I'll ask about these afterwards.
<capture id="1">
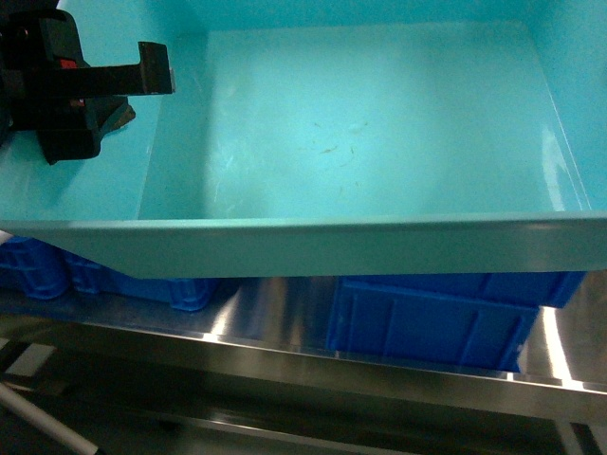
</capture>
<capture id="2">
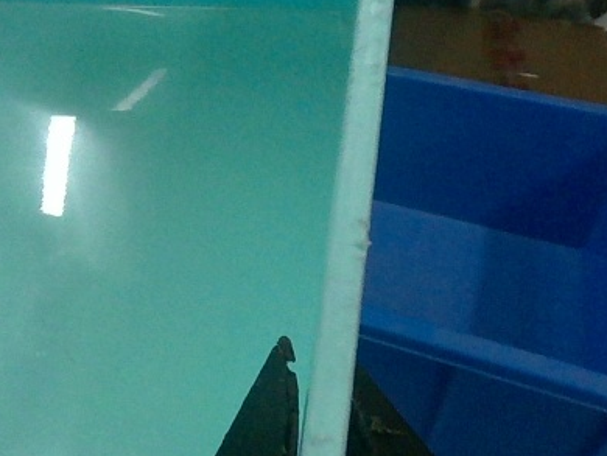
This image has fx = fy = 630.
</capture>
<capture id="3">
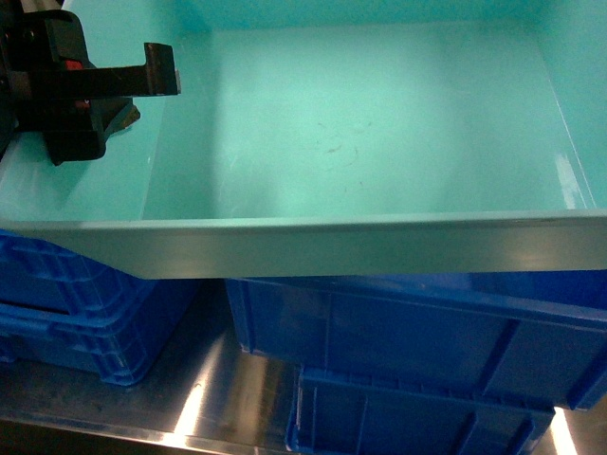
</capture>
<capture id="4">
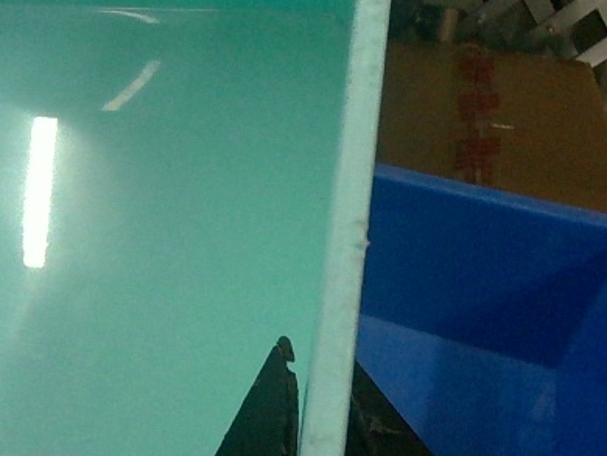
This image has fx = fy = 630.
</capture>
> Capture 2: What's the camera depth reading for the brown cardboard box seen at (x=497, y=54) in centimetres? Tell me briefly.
About 107.6 centimetres from the camera.
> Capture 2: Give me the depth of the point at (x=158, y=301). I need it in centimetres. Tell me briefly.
It's about 16.1 centimetres away.
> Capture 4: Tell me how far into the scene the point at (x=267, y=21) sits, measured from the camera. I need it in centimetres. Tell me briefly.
Around 17.6 centimetres.
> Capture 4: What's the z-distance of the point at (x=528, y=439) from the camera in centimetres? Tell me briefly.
Around 53.0 centimetres.
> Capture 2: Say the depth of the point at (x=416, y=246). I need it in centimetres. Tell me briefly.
Its depth is about 70.4 centimetres.
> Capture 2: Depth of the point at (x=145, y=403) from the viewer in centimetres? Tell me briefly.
15.3 centimetres or so.
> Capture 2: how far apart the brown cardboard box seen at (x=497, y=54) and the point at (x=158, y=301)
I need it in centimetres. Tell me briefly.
Close to 103.1 centimetres.
